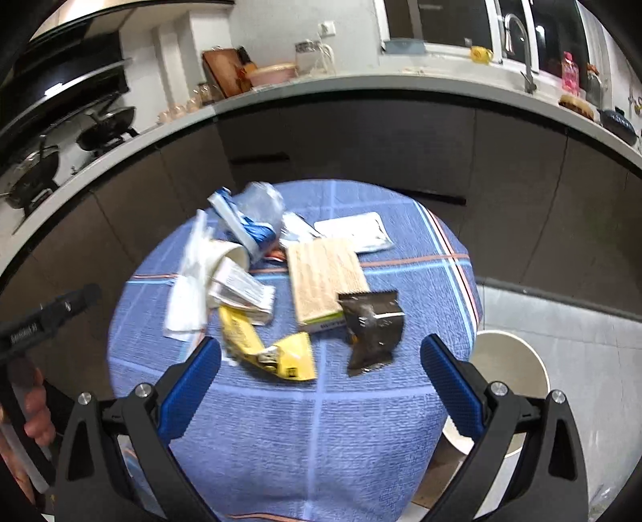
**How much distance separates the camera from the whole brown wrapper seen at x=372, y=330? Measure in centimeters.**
Approximately 19.7 cm.

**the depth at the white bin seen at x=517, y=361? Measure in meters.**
It's 0.282 m away.

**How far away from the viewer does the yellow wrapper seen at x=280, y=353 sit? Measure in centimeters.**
Depth: 20.4 cm.

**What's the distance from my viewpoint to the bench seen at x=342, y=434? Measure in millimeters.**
That's 166 mm.

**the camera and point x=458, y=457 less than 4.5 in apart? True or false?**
false

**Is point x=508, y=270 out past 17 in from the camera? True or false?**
true

